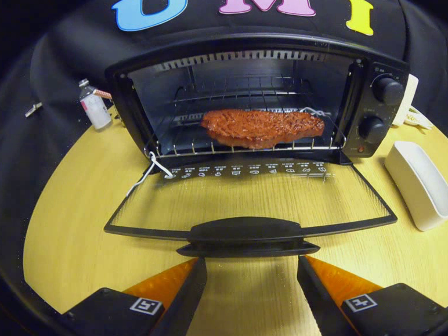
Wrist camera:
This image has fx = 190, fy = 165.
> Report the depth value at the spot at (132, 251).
18.4cm.
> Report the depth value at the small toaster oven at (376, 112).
15.9cm.
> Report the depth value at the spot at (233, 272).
15.4cm.
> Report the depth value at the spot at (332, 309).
5.4cm.
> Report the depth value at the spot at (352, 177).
21.9cm.
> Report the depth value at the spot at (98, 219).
22.6cm.
